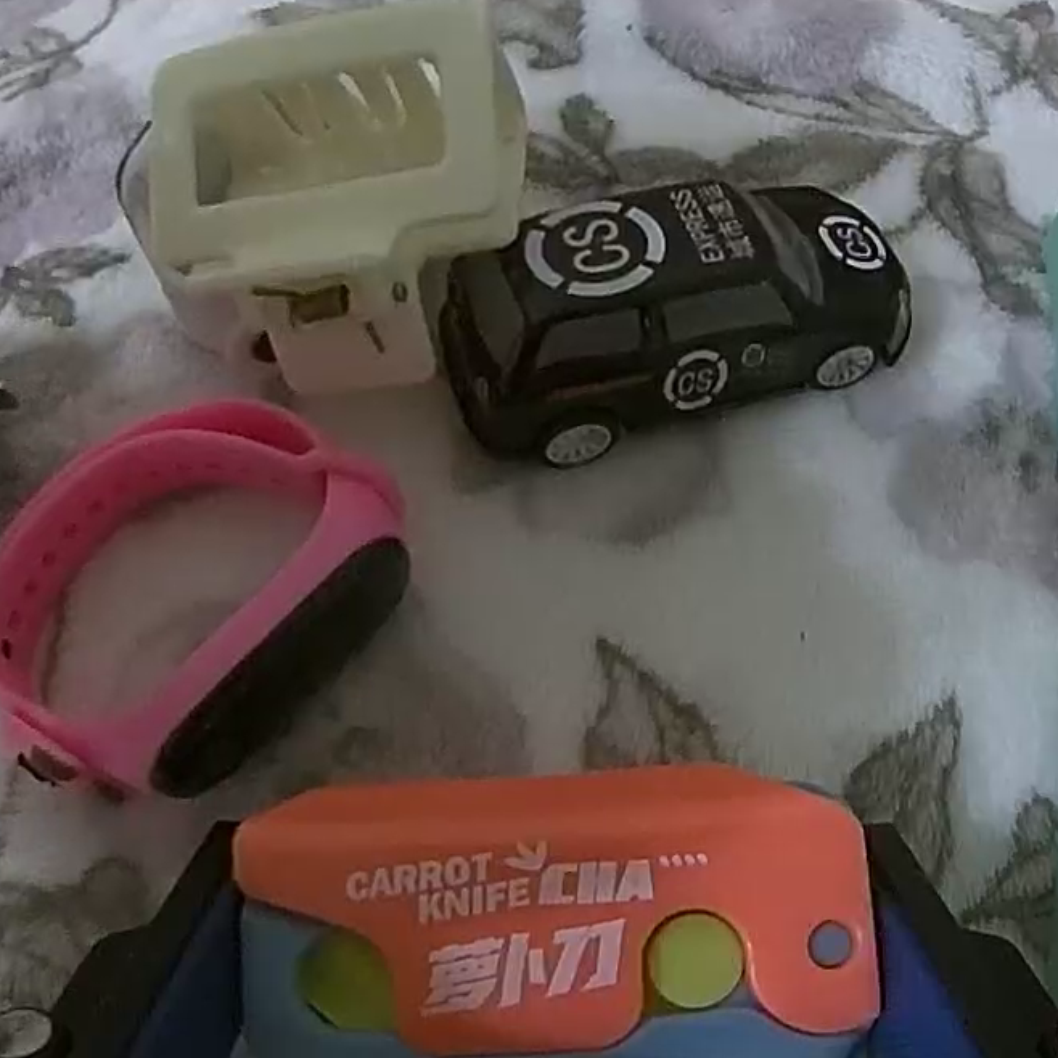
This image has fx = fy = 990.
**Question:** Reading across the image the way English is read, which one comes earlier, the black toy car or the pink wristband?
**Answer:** the pink wristband

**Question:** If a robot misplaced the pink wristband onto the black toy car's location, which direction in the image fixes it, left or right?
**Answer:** left

